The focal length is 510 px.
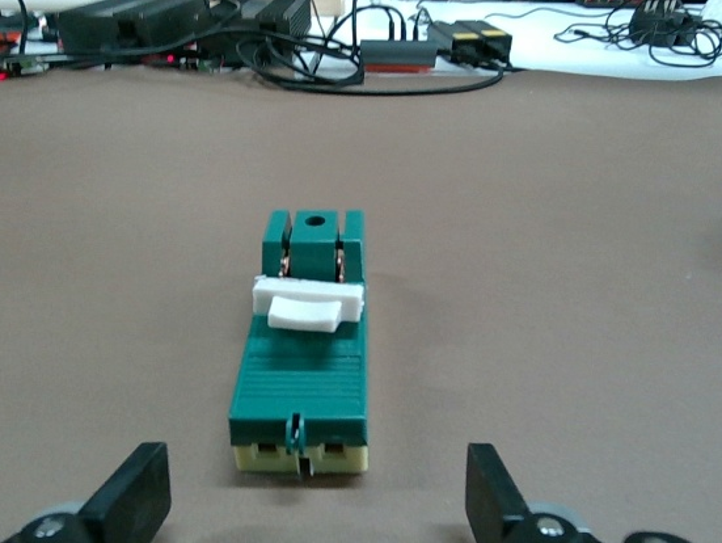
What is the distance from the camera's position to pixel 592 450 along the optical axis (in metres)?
0.178

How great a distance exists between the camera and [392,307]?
9.67 inches

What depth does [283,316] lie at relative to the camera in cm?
16.6

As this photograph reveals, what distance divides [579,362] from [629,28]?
2.688ft

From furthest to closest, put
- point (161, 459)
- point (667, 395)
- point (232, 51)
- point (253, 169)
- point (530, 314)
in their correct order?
point (232, 51)
point (253, 169)
point (530, 314)
point (667, 395)
point (161, 459)

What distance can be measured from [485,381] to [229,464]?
104mm

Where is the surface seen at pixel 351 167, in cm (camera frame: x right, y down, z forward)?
(-0.7, -7.8, 38.3)

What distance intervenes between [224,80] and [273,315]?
48.4 centimetres

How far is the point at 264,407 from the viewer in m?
0.158

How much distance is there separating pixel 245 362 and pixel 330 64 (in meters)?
0.526

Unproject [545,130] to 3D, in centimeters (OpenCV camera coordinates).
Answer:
(16.2, -12.3, 44.7)

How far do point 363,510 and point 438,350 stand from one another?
8.1 centimetres

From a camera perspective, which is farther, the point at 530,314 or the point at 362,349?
the point at 530,314

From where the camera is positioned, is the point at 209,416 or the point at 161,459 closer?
the point at 161,459

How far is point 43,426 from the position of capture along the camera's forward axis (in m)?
0.186

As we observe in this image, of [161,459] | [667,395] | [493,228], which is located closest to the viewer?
[161,459]

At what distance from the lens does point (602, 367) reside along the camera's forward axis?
8.34 inches

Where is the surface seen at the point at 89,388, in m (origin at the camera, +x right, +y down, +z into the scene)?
(-0.109, 0.047, 0.202)

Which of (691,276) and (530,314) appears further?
(691,276)

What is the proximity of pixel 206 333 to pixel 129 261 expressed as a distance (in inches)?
3.24

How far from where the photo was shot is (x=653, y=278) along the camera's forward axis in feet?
0.870

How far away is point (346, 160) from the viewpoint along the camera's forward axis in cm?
39.2

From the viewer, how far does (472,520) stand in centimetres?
13.9
